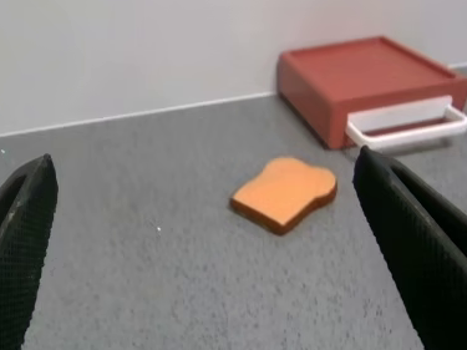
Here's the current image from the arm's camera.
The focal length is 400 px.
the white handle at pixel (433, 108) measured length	15.7 centimeters
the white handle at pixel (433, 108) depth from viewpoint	55.2 centimeters
